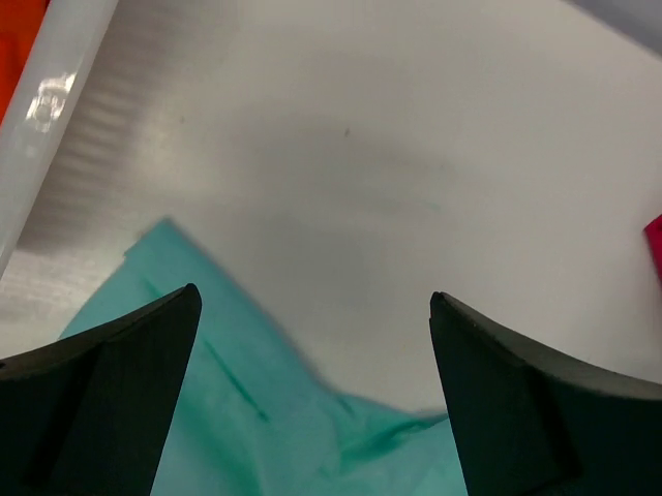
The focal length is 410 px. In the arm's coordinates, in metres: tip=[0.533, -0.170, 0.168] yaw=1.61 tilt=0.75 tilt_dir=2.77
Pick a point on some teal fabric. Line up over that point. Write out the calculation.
Teal fabric: at (259, 429)
Going straight down, the gripper lands at: (250, 236)
Offset right in the image ≈ 0.001 m
Offset up in the image ≈ -0.150 m
Image right, in the arm's axes = (cos(yaw), sin(yaw)) = (cos(1.61), sin(1.61)) = (-0.039, 0.999)
Image up, in the arm's axes = (-sin(yaw), cos(yaw)) = (-0.999, -0.039)
Move = offset right × image right + offset up × image up = 0.001 × (-0.039, 0.999) + (-0.150) × (-0.999, -0.039) = (0.150, 0.007) m
New position = tip + move = (0.533, -0.170) + (0.150, 0.007) = (0.683, -0.163) m
Distance to move = √(0.150² + 0.007²) = 0.150 m
Already lined up (within 0.02 m)? 0.150 ≥ 0.02, so no
